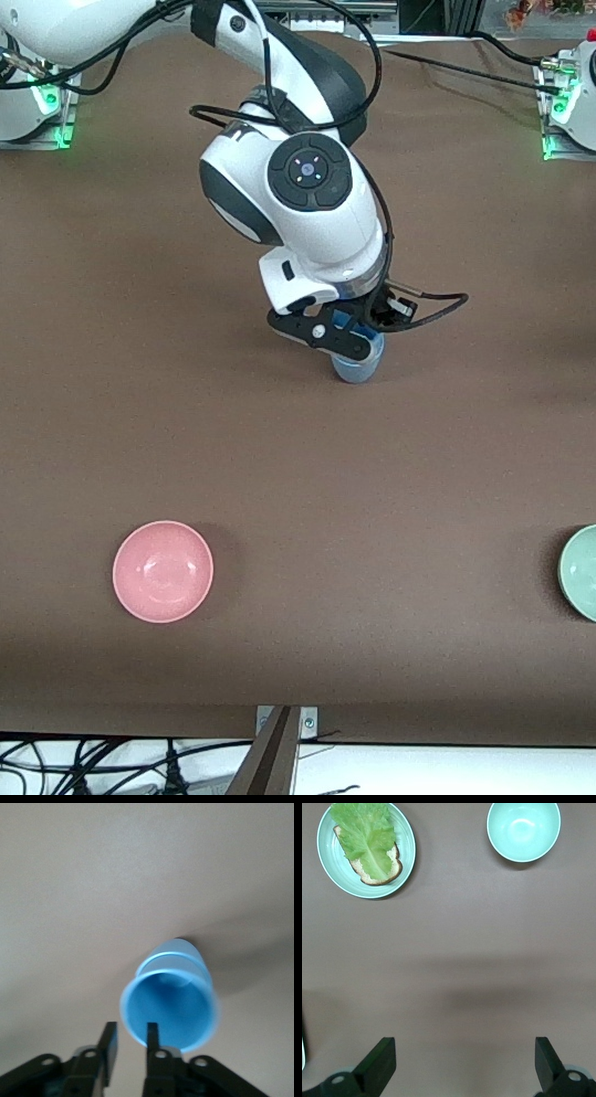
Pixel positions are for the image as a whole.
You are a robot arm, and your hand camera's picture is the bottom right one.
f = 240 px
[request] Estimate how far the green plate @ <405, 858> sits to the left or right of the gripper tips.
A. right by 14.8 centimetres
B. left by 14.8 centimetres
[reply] B. left by 14.8 centimetres
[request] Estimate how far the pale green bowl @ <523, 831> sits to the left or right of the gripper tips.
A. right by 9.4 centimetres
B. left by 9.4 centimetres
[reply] A. right by 9.4 centimetres
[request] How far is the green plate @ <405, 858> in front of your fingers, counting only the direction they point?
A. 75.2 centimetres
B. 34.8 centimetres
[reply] B. 34.8 centimetres
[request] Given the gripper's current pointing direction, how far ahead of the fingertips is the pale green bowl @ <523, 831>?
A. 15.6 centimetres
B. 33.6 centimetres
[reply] B. 33.6 centimetres
